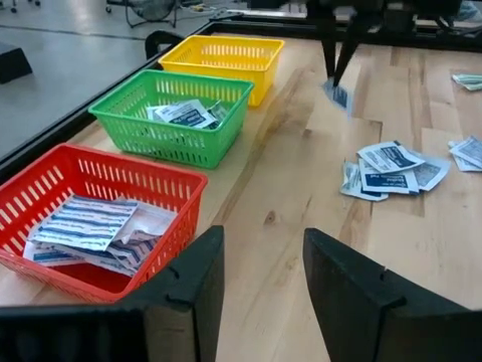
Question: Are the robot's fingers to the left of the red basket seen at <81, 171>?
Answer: No.

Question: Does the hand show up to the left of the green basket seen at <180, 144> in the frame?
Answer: No.

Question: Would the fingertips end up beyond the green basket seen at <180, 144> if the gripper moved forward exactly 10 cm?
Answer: No.

